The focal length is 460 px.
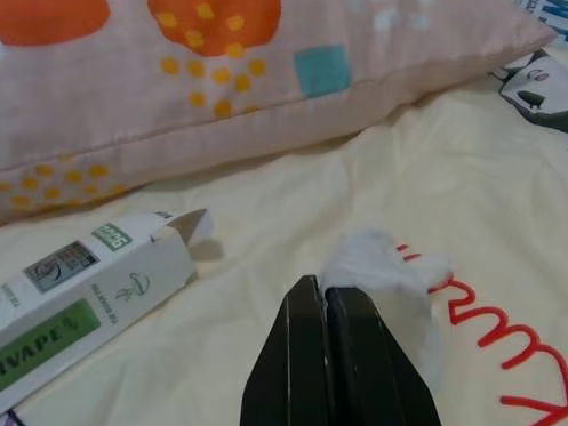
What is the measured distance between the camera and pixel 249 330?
0.665 feet

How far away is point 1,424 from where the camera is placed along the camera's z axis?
0.539ft

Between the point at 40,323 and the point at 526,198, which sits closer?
the point at 40,323

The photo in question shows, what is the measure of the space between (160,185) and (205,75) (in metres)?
0.064

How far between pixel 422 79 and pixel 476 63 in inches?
1.68

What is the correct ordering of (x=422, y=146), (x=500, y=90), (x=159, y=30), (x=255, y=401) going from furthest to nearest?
(x=500, y=90)
(x=422, y=146)
(x=159, y=30)
(x=255, y=401)

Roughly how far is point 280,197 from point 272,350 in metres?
0.187

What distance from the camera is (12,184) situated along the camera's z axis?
0.214 meters

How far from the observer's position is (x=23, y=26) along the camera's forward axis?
0.690ft

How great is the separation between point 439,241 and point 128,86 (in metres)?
0.176

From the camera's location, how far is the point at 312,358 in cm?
7.5

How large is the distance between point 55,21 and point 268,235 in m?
0.143

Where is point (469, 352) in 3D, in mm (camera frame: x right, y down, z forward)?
(78, 59, 190)

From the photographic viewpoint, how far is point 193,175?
261 millimetres

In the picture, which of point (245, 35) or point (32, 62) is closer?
point (32, 62)

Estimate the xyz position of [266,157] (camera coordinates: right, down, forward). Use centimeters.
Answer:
(-1.1, -3.4, 28.6)

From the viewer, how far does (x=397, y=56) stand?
0.297 metres

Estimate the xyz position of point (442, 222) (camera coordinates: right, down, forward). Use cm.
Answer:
(8.7, 0.6, 25.2)

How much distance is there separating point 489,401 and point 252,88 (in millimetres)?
191

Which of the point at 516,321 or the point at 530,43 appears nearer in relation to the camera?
the point at 516,321

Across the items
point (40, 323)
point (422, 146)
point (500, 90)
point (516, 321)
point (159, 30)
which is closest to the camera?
point (40, 323)

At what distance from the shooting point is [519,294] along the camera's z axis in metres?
0.211

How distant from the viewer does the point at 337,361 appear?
0.077 meters
